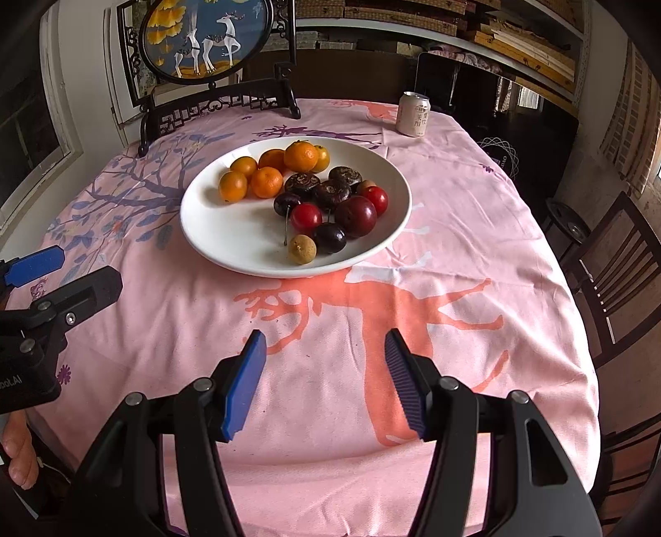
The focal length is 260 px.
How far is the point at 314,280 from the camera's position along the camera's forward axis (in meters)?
0.224

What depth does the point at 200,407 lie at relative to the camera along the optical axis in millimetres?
62

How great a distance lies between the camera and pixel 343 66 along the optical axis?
897 mm

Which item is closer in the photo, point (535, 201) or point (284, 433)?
point (284, 433)

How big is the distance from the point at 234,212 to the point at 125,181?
12.62 inches

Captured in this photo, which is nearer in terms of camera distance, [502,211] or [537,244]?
[537,244]

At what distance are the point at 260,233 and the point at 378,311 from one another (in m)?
0.139

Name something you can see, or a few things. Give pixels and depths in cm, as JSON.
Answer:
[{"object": "white plate", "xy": [231, 244], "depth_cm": 23.9}, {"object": "drink can", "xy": [412, 114], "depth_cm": 41.7}, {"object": "tan longan", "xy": [301, 249], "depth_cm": 21.2}, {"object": "dark wooden stand", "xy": [221, 93], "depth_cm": 45.2}]

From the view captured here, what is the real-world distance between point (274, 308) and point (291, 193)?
5.36 inches

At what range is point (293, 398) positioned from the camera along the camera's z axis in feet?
0.528

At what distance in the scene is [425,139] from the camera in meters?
0.450

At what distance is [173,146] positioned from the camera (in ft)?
1.403

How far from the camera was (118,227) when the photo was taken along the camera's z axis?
0.266 m

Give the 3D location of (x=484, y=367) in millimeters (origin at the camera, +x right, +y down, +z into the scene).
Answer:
(127, 81, 171)

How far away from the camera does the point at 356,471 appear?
0.397 feet

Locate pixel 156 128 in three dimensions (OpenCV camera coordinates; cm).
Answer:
(-42.1, -34.1, 44.2)

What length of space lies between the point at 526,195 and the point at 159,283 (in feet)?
5.208

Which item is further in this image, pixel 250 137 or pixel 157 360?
pixel 250 137
